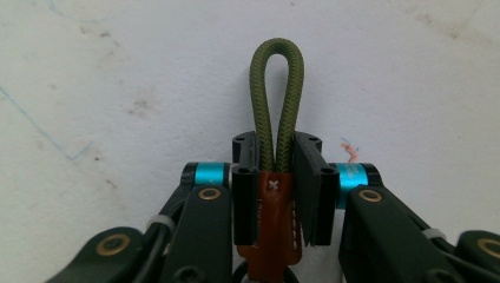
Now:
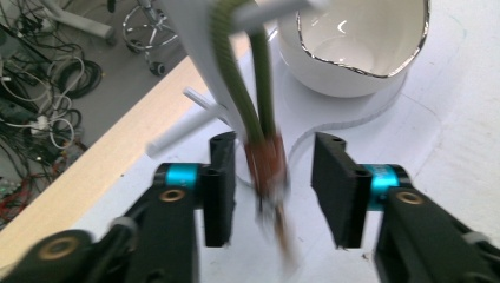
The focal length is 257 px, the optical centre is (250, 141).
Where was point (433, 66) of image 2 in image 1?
out of view
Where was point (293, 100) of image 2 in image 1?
out of view
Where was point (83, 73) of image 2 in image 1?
out of view
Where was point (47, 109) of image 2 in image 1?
out of view
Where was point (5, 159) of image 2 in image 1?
out of view
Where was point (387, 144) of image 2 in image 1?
out of view
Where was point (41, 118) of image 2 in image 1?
out of view
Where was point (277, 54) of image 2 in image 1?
out of view
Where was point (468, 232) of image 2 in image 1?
on the gripper
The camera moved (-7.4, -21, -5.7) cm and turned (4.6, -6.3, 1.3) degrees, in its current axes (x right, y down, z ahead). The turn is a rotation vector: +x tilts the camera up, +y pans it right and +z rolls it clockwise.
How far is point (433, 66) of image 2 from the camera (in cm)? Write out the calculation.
Same point in image 1: out of view, so can't triangulate
Estimated depth ~ 28.8 cm
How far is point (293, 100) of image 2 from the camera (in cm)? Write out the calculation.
Same point in image 1: out of view, so can't triangulate
Estimated depth ~ 28.2 cm
